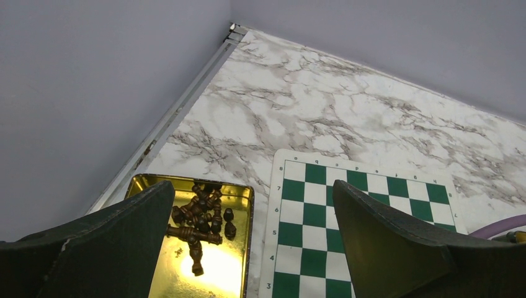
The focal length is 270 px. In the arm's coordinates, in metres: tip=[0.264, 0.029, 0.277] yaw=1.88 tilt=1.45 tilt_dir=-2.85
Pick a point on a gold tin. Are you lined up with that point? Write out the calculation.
Gold tin: at (221, 282)
Going straight down, the gripper lands at: (236, 270)
Offset right in the image ≈ -0.018 m
Offset up in the image ≈ -0.015 m
Image right, in the arm's axes = (cos(yaw), sin(yaw)) = (cos(1.88), sin(1.88)) = (-0.304, 0.953)
Image up, in the arm's axes = (-sin(yaw), cos(yaw)) = (-0.953, -0.304)
Move = offset right · image right + offset up · image up = -0.018 · (-0.304, 0.953) + (-0.015) · (-0.953, -0.304) = (0.020, -0.013) m
New position = tip + move = (0.264, 0.029) + (0.020, -0.013) = (0.284, 0.016) m
Length of the move = √(0.020² + (-0.013)²) = 0.024 m
Lined up (within 0.02 m)? 0.024 ≥ 0.02, so no
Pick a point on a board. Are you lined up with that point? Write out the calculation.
Board: at (304, 266)
Going straight down, the gripper lands at: (236, 270)
Offset right in the image ≈ 0.097 m
Offset up in the image ≈ 0.007 m
Image right, in the arm's axes = (cos(yaw), sin(yaw)) = (cos(1.88), sin(1.88)) = (-0.304, 0.953)
Image up, in the arm's axes = (-sin(yaw), cos(yaw)) = (-0.953, -0.304)
Move = offset right · image right + offset up · image up = 0.097 · (-0.304, 0.953) + 0.007 · (-0.953, -0.304) = (-0.036, 0.090) m
New position = tip + move = (0.264, 0.029) + (-0.036, 0.090) = (0.228, 0.119) m
Length of the move = √((-0.036)² + 0.090²) = 0.097 m
Lined up (within 0.02 m)? 0.097 ≥ 0.02, so no
